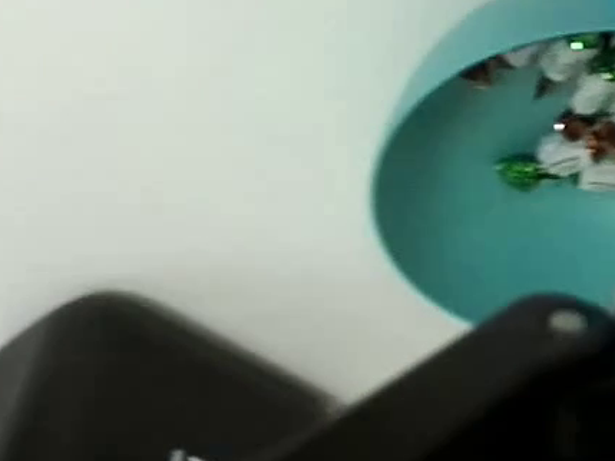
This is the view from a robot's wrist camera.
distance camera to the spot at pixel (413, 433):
4.1 inches
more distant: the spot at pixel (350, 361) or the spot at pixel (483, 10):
the spot at pixel (350, 361)
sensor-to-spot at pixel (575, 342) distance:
4.5 inches
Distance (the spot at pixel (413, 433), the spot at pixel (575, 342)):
0.9 inches
